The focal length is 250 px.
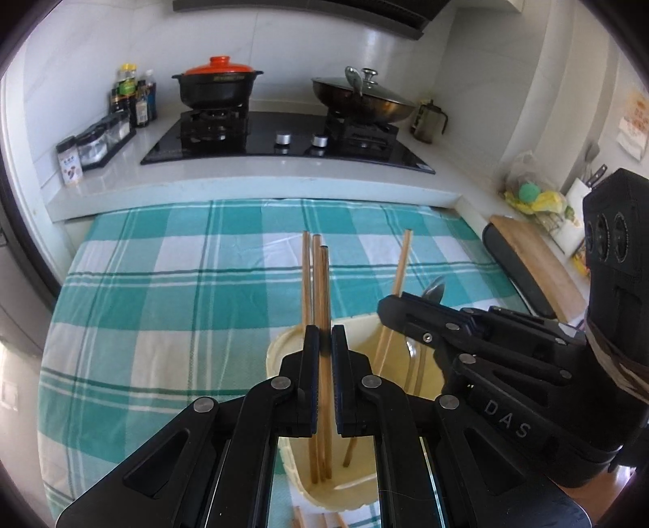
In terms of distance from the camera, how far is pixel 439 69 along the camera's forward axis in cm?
75.0

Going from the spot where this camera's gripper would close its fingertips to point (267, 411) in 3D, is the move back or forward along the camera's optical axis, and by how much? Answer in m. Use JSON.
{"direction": "back", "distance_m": 0.065}

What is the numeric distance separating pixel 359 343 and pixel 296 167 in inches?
15.74

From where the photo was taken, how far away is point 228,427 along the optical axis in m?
0.064

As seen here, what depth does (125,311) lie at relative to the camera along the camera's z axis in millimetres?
260

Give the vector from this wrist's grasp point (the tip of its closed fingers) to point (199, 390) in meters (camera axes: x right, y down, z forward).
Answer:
(-0.133, 0.098, 0.095)

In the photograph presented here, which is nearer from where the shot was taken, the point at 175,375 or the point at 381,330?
the point at 381,330

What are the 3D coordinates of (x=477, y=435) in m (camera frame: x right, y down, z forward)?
(0.045, 0.048, 0.050)

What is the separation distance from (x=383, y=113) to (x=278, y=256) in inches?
19.27

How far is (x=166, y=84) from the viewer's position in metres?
0.591

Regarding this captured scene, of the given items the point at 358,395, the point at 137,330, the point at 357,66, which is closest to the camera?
the point at 358,395

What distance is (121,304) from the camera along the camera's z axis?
264mm

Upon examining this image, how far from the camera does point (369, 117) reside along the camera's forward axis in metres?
0.579

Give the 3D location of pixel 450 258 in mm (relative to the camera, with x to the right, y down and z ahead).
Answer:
(261, -22, 466)

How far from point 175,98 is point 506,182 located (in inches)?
47.78

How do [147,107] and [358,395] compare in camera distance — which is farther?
[147,107]

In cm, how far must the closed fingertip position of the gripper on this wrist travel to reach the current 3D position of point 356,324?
5.9

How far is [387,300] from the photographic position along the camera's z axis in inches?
5.58

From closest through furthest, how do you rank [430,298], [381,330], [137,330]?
[430,298]
[381,330]
[137,330]

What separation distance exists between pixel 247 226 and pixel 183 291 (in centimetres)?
16.0

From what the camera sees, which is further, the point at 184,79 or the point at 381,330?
the point at 184,79

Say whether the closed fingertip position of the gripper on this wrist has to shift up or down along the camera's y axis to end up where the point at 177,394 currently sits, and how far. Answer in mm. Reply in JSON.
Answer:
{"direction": "down", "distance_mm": 102}

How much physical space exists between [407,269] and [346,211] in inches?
6.65

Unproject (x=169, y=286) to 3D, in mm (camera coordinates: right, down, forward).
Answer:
(-214, 24, 304)

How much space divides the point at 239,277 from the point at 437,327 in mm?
282

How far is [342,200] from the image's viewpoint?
510 millimetres

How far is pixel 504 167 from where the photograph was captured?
62.7 centimetres
